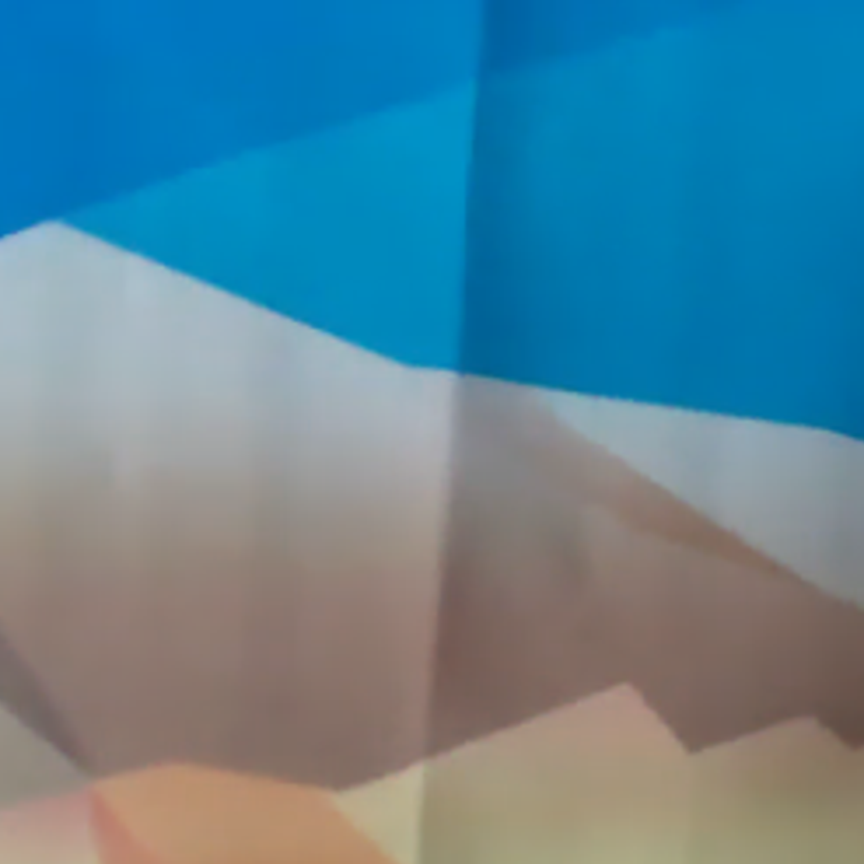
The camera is 29.3 centimetres above the table.
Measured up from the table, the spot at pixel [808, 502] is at 0.0 centimetres.
